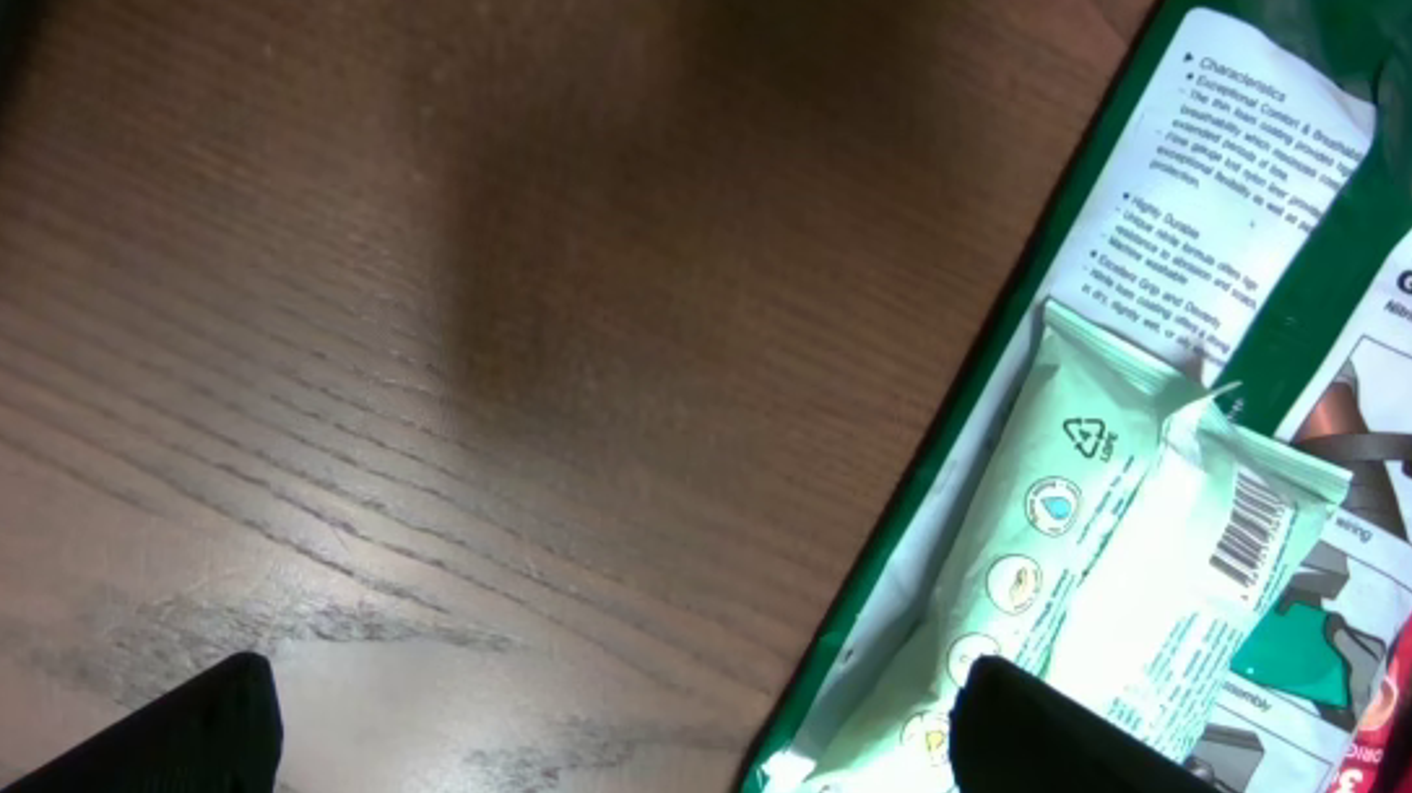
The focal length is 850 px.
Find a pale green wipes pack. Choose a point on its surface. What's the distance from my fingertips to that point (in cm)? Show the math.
Where the fingertips would meet: at (600, 704), depth ≈ 9.5 cm
Pale green wipes pack: at (1137, 497), depth ≈ 18.3 cm
Ahead = object depth - fingertip depth = 18.3 - 9.5 = 8.8 cm
Right of the fingertips ≈ 11.6 cm
Down from the fingertips ≈ -1.3 cm
Straight-line distance = √(ahead² + right² + down²) = √(8.8² + 11.6² + (-1.3)²) = 14.6 cm
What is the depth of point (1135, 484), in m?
0.183
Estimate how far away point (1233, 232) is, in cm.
19.6
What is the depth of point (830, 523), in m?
0.209
